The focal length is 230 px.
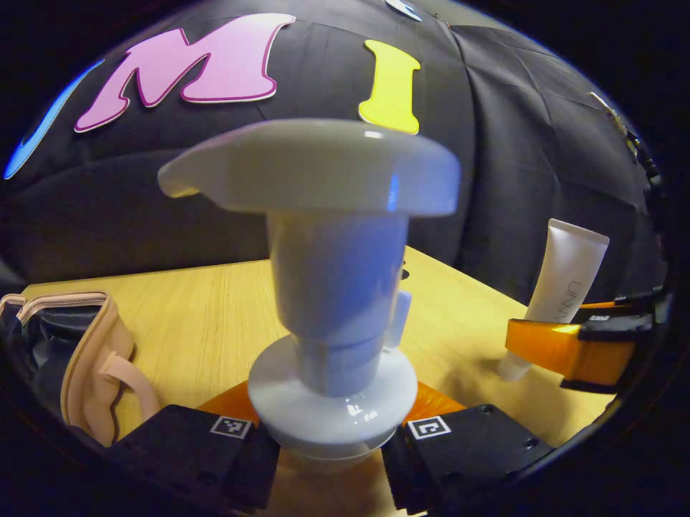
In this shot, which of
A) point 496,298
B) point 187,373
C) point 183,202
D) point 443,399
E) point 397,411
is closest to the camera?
point 397,411

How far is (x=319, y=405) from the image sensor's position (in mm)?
62

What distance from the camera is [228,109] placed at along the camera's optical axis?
235 mm

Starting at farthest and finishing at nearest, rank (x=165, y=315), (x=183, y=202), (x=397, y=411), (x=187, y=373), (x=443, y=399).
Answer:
(x=183, y=202)
(x=165, y=315)
(x=187, y=373)
(x=443, y=399)
(x=397, y=411)

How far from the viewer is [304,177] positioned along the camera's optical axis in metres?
0.034

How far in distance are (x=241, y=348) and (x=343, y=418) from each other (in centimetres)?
19.5

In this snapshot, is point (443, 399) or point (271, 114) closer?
point (443, 399)

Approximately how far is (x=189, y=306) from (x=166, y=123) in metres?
0.309

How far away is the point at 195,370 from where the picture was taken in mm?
169

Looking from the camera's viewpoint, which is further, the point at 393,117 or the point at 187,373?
the point at 393,117

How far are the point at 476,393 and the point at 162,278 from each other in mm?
472

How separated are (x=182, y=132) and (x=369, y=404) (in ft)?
1.283

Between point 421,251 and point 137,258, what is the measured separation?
59.7 centimetres

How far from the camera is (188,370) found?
166 mm

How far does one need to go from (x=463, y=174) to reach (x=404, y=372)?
0.602m

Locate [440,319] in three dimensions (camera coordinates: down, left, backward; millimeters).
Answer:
(91, -128, -279)

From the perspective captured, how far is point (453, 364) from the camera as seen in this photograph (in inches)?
7.94

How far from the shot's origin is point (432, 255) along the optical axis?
564 millimetres

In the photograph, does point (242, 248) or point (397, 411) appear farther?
point (242, 248)

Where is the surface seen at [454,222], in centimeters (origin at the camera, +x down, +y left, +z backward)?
(-11.0, -29.3, -55.8)

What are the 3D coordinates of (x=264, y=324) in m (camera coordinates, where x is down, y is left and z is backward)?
(0.090, 0.097, -0.255)

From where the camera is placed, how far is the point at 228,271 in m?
0.350

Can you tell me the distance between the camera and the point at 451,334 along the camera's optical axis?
9.76 inches
